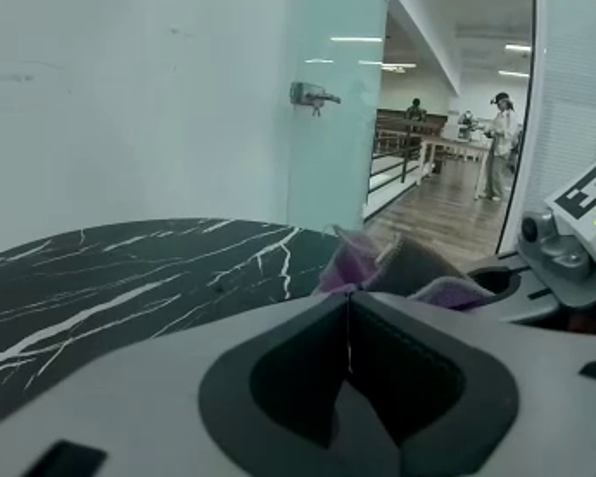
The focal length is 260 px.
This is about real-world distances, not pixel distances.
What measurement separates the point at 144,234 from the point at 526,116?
1.68m

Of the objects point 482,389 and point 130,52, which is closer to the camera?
point 482,389

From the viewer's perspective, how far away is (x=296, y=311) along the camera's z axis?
0.10 meters

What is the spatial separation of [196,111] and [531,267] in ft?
2.61

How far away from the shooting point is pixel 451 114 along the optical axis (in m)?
3.25

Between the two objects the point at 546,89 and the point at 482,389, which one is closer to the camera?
the point at 482,389

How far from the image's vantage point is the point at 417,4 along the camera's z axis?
1777mm

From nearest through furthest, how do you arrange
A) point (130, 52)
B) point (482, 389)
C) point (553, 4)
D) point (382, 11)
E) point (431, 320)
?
point (482, 389) → point (431, 320) → point (130, 52) → point (553, 4) → point (382, 11)

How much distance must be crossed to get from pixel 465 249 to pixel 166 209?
243.0cm

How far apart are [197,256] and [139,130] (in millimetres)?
402

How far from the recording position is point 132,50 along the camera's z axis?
0.48 metres

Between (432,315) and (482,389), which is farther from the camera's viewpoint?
(432,315)

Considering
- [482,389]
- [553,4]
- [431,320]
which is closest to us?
[482,389]

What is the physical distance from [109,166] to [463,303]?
2.380 ft

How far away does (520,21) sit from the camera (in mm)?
1961

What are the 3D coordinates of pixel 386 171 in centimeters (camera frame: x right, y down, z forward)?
(121.6, -89.9, 338.9)

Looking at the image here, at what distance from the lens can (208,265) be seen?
414 mm

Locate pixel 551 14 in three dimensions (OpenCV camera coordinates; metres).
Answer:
(1.261, -1.058, 0.599)

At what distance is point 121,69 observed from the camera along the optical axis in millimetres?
487

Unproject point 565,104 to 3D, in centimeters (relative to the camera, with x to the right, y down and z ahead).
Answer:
(136.2, -60.7, 78.3)

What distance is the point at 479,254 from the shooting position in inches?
82.79

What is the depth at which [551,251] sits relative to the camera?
4.61 inches

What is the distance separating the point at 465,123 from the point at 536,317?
4.10 metres
